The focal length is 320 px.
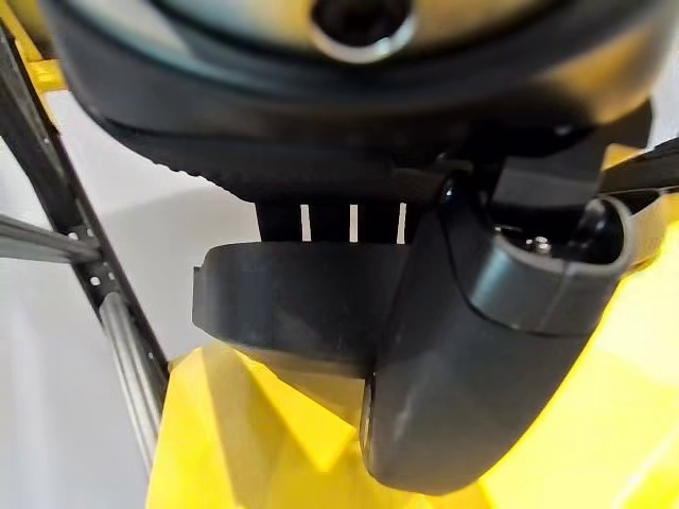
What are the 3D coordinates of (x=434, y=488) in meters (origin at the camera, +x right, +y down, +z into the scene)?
(0.022, 0.060, 0.087)

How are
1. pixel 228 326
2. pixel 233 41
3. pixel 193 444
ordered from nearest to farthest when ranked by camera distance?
1. pixel 233 41
2. pixel 228 326
3. pixel 193 444

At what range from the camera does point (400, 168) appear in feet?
0.21

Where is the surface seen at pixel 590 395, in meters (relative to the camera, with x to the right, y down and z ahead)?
(0.085, 0.046, 0.115)

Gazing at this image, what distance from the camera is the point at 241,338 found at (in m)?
0.09

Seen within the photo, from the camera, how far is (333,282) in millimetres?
87

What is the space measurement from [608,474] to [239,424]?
13.5 cm

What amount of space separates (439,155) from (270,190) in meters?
0.05

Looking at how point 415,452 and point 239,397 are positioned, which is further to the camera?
point 239,397

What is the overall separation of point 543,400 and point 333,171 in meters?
0.06

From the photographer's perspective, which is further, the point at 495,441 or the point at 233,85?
the point at 495,441

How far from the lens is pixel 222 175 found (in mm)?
71

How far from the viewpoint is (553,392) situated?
66 millimetres

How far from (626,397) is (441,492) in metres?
0.08

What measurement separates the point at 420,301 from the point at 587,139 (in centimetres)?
4.0

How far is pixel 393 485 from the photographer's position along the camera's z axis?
89 millimetres

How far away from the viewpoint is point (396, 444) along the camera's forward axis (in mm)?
78

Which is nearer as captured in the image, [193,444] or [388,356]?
[388,356]

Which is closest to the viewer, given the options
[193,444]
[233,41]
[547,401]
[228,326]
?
[233,41]

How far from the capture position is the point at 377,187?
7.7cm

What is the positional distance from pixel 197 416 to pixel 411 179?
14.9 centimetres

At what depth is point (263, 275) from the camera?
9.4 centimetres

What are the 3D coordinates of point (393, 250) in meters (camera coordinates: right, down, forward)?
(0.010, -0.004, 0.084)
